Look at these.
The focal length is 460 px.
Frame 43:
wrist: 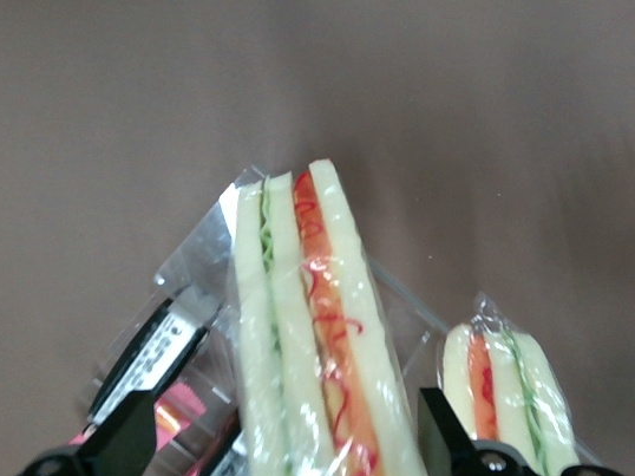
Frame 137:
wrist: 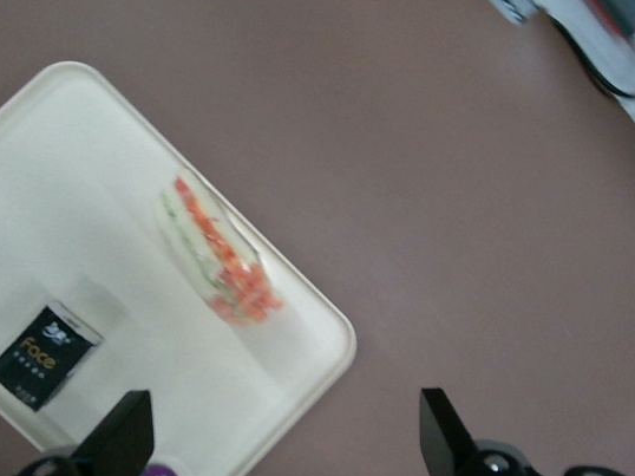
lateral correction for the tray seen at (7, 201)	Left
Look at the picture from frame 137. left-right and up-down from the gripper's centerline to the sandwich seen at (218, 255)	0.07 metres to the left, 0.01 metres up
